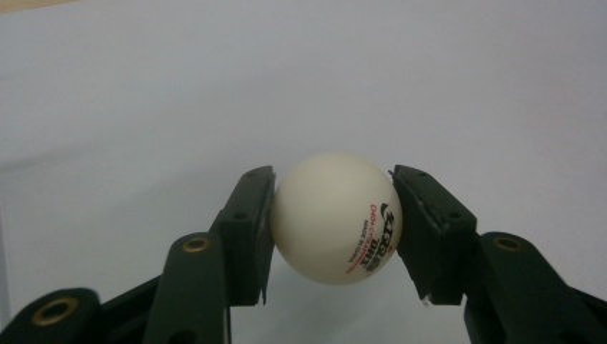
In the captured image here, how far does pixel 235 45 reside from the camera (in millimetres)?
223

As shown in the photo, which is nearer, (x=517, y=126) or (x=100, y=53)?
(x=100, y=53)

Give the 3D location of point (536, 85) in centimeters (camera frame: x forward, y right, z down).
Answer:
(24.7, 18.6, -7.0)

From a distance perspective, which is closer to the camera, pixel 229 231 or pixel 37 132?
pixel 229 231

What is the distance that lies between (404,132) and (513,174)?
76mm

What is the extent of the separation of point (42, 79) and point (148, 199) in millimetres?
108

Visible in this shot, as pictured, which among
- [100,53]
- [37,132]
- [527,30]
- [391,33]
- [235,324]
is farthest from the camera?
[527,30]

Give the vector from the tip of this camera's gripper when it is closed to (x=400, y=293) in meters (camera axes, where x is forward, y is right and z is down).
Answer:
(0.044, 0.039, 0.054)

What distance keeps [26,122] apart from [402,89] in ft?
0.774

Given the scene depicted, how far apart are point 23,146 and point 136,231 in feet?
0.268

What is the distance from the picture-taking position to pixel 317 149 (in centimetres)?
19.1

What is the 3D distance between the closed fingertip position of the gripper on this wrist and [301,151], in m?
0.079

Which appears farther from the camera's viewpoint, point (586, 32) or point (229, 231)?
point (586, 32)

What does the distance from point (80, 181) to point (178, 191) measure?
5.0cm

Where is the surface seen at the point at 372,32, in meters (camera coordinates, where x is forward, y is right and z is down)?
(0.250, 0.056, -0.113)

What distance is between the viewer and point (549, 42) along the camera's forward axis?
0.906ft

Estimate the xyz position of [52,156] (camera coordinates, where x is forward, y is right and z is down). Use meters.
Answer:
(0.167, -0.136, -0.008)

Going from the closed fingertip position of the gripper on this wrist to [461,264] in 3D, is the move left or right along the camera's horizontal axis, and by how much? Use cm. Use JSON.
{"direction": "right", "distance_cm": 2.3}

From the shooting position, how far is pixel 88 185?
162 mm

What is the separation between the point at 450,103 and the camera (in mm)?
225

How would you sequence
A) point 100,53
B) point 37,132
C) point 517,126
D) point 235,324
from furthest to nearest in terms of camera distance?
1. point 517,126
2. point 100,53
3. point 37,132
4. point 235,324

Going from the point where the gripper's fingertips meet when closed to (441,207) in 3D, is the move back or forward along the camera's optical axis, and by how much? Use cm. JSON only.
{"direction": "back", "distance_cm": 4.7}

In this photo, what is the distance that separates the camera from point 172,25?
0.223 meters

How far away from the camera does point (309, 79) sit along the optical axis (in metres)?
0.217

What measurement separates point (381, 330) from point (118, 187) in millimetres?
153

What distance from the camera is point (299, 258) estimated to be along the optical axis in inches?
3.33

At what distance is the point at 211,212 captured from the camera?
164mm
